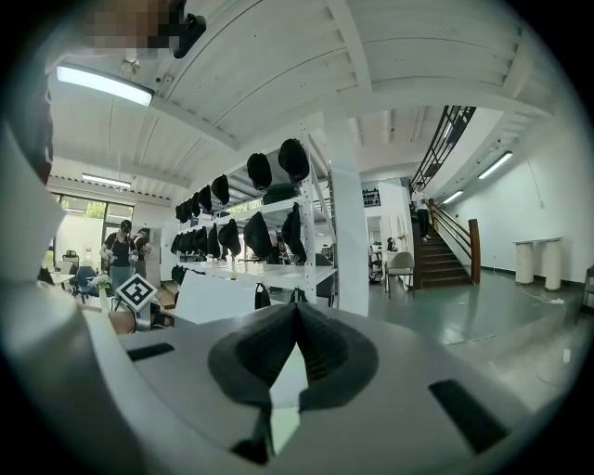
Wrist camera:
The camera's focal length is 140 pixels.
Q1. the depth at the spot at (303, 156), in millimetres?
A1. The spot at (303, 156) sits about 658 millimetres away.

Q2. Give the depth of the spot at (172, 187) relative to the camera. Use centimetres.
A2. Close to 292.2 centimetres.

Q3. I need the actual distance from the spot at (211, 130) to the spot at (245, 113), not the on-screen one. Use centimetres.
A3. 50.9 centimetres

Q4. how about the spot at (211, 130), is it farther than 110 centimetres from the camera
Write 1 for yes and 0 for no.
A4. 1

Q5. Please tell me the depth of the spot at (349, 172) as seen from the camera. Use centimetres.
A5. Approximately 99.8 centimetres.

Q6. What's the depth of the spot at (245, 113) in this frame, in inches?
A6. 53.1 inches from the camera.

